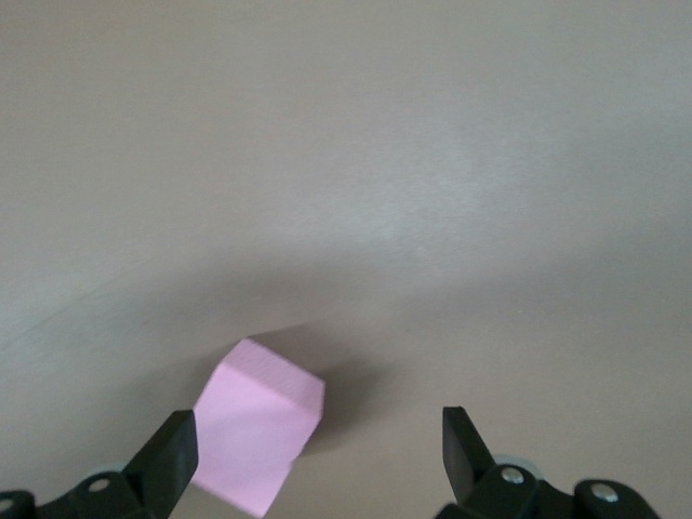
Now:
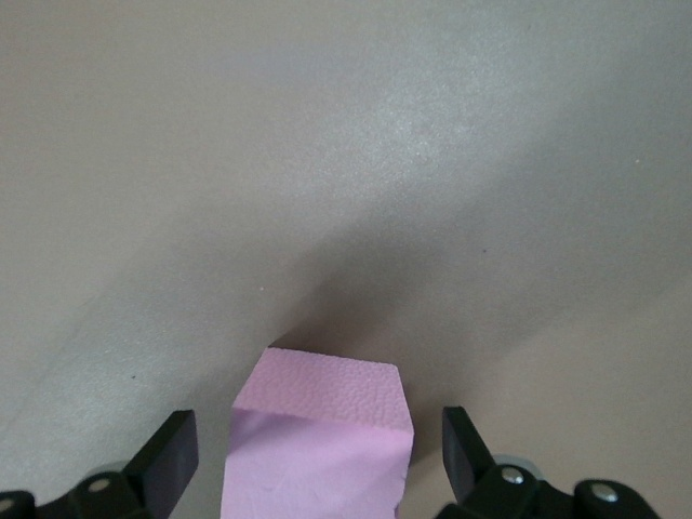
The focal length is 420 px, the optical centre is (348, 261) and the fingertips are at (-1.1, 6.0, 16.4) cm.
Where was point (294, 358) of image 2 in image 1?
[262, 350]
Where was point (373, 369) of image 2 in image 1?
[310, 377]
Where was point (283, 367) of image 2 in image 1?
[254, 352]
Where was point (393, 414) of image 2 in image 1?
[312, 404]
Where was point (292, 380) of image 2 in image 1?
[258, 362]
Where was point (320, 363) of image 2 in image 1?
[278, 360]
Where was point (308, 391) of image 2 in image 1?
[266, 373]
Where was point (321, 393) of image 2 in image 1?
[273, 377]
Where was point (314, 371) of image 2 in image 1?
[272, 363]
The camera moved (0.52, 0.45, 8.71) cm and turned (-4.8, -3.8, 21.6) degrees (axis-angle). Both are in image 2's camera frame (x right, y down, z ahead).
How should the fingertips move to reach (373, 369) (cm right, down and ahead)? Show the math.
Match in image 1: (310, 377)
Lens distortion: small
Corrected for the turn = (310, 377) rotated by (4.8, 3.8, -21.6) degrees = (376, 341)
Parallax in y = 341 - 369 = -28 px
Pixels from centre = 341 - 261 = 80 px
Depth = (focal length * move down - pixels from centre * move ahead) / parallax = (420 * 0.45 - 80 * 8.71) / (-28) = (189 - 696.8) / (-28) = -507.8 / (-28) = 18.1 cm
Right of the camera = (x - centre x) * depth / focal length = (373 - 348) * 18.1 / 420 = 1.1 cm
Down from the camera = (y - centre y) * depth / focal length = (369 - 261) * 18.1 / 420 = 4.7 cm
Offset = (right, down, depth) - fingertips = (1.1, 4.7, 18.1) - (-1.1, 6.0, 16.4) = (2.2, -1.3, 1.7) cm
Between the fingers? no
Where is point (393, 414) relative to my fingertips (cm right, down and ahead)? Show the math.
Match in image 1: (312, 404)
Lens distortion: small
Corrected for the turn = (312, 404) rotated by (4.8, 3.8, -21.6) degrees = (387, 365)
Parallax in y = 365 - 414 = -49 px
Pixels from centre = 365 - 261 = 104 px
Depth = (focal length * move down - pixels from centre * move ahead) / parallax = (420 * 0.45 - 104 * 8.71) / (-49) = (189 - 905.84) / (-49) = -716.84 / (-49) = 14.6 cm
Right of the camera = (x - centre x) * depth / focal length = (393 - 348) * 14.6 / 420 = 1.6 cm
Down from the camera = (y - centre y) * depth / focal length = (414 - 261) * 14.6 / 420 = 5.3 cm
Offset = (right, down, depth) - fingertips = (1.6, 5.3, 14.6) - (-1.1, 6.0, 16.4) = (2.7, -0.7, -1.8) cm
Between the fingers? maybe
